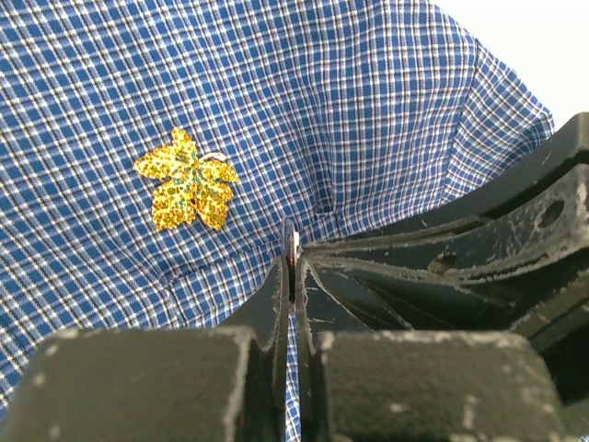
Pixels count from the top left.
> Nearer to camera: the surface at [26, 228], or the surface at [530, 274]?
The surface at [530, 274].
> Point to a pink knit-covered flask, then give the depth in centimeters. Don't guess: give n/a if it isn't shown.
n/a
> How far back from the lens is the surface at [164, 223]?
About 14.7 centimeters.
